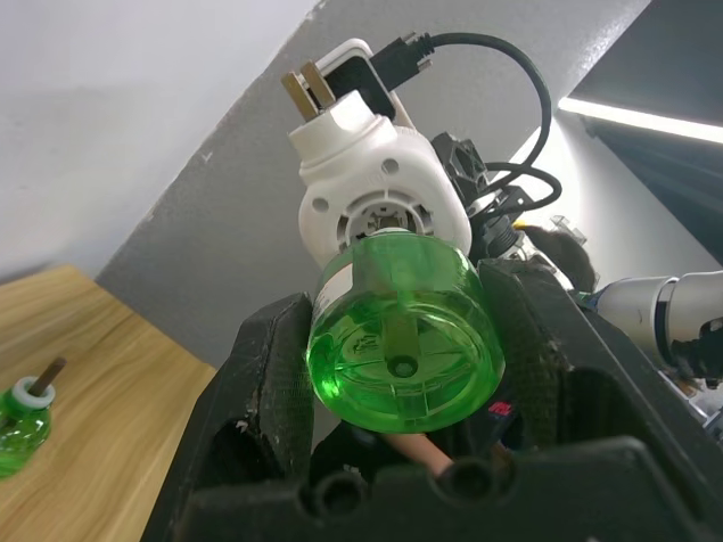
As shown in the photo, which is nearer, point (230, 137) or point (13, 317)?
point (13, 317)

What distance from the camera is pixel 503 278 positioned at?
0.093 meters

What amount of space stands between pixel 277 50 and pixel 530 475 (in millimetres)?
665

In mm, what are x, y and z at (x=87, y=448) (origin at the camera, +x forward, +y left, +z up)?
(306, 189, -122)

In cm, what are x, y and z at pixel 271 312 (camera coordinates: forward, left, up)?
(9.6, 1.9, -0.9)

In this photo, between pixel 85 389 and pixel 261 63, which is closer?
pixel 85 389

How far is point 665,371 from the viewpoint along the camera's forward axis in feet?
0.975

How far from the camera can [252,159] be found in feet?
2.177

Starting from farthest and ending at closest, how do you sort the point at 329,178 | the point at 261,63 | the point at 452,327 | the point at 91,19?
the point at 261,63 → the point at 91,19 → the point at 329,178 → the point at 452,327

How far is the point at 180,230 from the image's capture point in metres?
0.683

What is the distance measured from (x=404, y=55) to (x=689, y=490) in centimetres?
18.7

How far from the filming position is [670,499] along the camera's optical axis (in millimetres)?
51

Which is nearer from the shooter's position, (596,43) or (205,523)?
(205,523)

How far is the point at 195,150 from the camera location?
659mm

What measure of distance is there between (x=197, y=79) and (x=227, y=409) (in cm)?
47.7

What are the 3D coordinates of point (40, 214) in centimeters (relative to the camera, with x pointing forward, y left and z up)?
(41.5, 29.9, 5.3)

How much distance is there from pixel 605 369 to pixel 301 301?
0.066 meters

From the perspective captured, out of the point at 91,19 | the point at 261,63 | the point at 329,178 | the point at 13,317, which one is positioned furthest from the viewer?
the point at 261,63

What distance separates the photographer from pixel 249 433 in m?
0.064

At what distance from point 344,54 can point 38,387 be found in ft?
0.873

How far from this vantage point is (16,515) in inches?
9.43

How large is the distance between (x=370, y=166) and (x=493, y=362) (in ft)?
0.263

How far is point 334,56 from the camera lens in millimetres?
203
